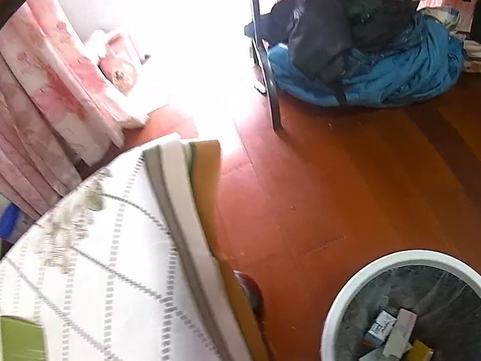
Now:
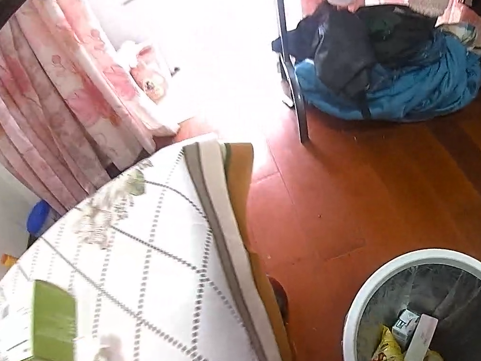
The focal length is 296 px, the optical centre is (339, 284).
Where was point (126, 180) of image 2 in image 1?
[85, 193]
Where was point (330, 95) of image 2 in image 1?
[304, 80]
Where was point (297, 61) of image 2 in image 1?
[270, 45]
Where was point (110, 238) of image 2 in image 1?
[72, 261]
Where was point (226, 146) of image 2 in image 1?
[191, 146]
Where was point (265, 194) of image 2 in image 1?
[236, 187]
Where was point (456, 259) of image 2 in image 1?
[438, 259]
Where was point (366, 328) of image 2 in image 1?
[344, 335]
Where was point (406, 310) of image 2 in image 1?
[384, 311]
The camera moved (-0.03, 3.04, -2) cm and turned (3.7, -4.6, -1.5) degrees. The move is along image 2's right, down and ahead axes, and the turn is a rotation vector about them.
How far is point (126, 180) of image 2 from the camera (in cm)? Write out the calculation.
Match in image 1: (85, 193)
Lens distortion: too large to triangulate
Estimated depth: about 24.7 cm
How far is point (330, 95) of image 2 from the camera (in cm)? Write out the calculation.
Match in image 1: (304, 80)
Lens distortion: too large to triangulate
Estimated depth: about 69.6 cm
